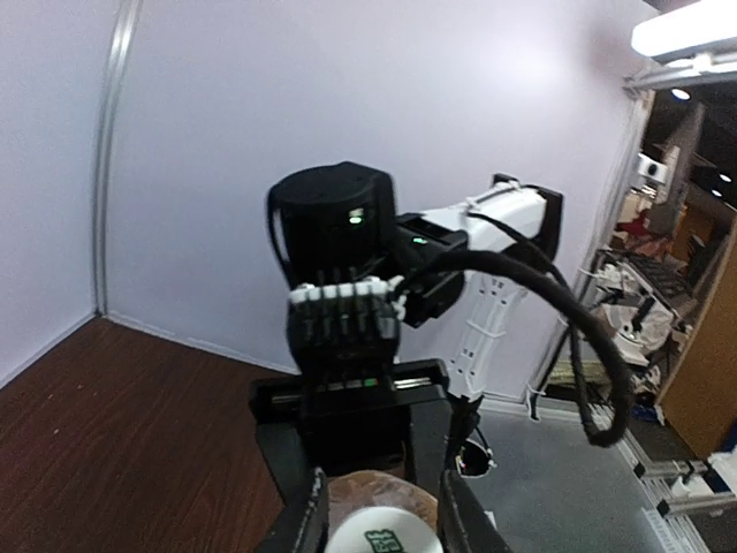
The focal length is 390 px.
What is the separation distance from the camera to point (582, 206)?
66.5 centimetres

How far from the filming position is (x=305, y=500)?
0.251 ft

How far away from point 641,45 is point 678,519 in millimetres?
858

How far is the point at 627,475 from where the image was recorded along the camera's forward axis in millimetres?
620

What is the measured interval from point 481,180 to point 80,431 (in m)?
0.78

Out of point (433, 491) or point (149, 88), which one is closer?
point (433, 491)

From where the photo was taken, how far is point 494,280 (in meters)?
0.49

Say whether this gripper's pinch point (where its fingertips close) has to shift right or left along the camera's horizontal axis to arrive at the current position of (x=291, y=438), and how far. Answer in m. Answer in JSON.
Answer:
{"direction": "left", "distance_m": 0.040}

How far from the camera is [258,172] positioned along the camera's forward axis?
2.179 feet

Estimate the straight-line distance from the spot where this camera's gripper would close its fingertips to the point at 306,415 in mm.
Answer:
80

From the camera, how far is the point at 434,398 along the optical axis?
0.17 meters

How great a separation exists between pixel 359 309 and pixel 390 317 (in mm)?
12

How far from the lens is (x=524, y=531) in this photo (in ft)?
1.56

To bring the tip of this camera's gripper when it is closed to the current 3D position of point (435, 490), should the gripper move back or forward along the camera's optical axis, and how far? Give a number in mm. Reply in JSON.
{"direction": "forward", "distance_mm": 55}

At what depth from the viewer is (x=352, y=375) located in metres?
0.17

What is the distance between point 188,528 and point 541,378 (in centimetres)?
72.9

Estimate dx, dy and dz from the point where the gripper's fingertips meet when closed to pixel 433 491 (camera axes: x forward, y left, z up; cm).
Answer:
(5.5, -2.2, -3.3)

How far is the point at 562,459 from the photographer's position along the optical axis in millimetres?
652

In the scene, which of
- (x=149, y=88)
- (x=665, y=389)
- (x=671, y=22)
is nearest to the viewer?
(x=671, y=22)

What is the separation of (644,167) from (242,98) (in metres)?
0.77

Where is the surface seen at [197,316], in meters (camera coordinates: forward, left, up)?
(0.762, 0.385, -0.060)

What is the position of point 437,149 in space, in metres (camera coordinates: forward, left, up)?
(0.645, -0.102, 0.243)

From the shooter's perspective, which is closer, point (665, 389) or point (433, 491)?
point (433, 491)

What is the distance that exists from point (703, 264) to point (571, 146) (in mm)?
2786

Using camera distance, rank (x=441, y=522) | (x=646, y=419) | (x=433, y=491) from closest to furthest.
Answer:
(x=441, y=522) < (x=433, y=491) < (x=646, y=419)

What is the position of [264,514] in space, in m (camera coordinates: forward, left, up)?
(0.428, 0.148, -0.291)

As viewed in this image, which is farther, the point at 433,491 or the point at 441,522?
the point at 433,491
